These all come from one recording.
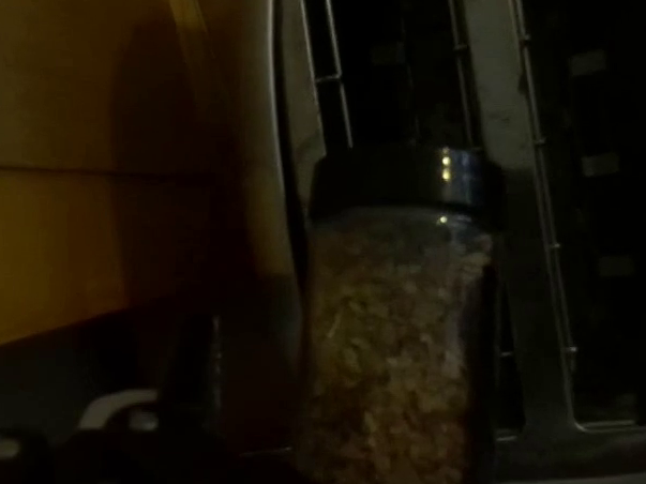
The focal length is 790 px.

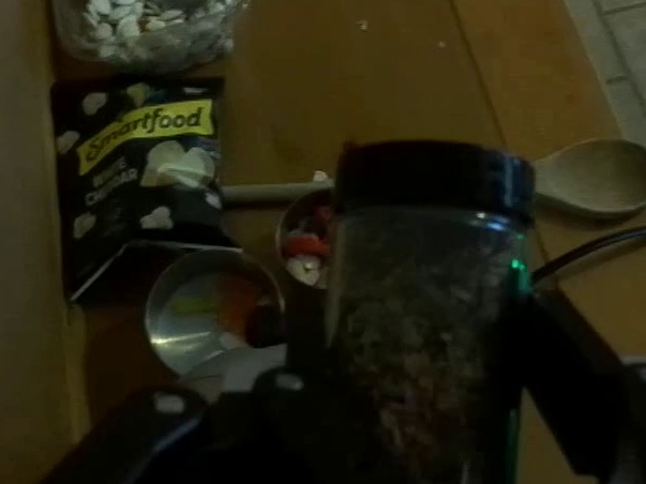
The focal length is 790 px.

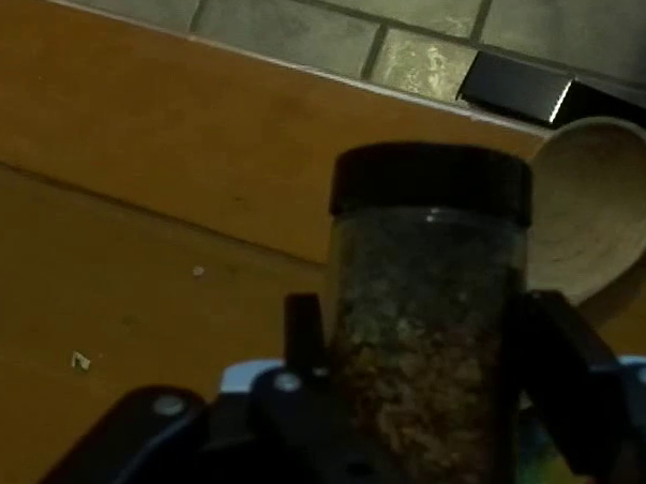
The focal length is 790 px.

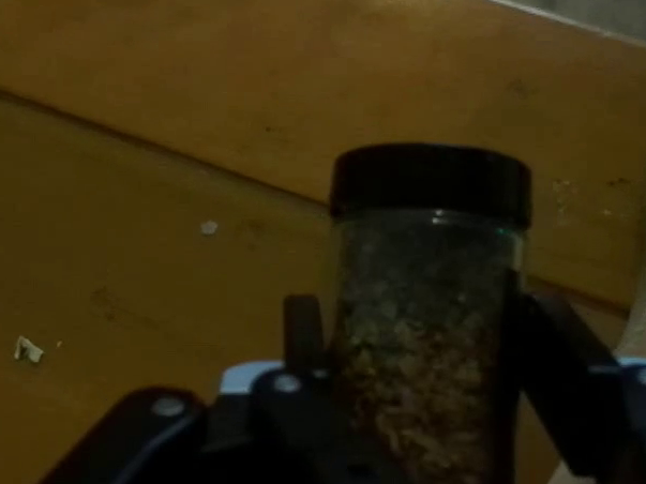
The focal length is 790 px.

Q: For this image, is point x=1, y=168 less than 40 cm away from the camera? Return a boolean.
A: True
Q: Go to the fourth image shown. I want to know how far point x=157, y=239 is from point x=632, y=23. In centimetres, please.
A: Approx. 120.5 cm
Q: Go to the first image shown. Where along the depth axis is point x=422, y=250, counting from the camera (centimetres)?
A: Approx. 16.8 cm
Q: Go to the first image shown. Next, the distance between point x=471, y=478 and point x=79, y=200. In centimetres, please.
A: Approx. 14.3 cm
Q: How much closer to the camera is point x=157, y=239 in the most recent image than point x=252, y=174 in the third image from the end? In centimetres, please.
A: 33.3 cm
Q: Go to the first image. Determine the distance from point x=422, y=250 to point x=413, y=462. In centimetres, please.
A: Approx. 4.4 cm
